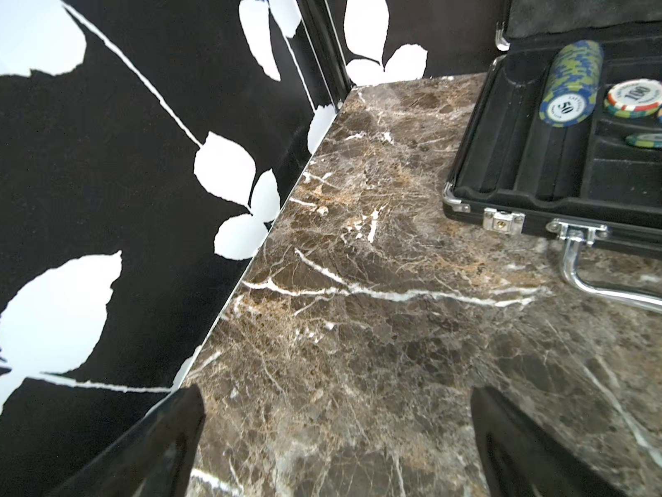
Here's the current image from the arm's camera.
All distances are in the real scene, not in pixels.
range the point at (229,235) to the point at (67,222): 0.159m
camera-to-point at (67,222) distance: 0.232m
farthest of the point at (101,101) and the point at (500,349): The point at (101,101)
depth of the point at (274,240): 0.340m
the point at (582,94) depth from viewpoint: 0.233m
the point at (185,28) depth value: 0.277m
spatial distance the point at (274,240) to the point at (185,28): 0.223m
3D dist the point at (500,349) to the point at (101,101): 0.368m
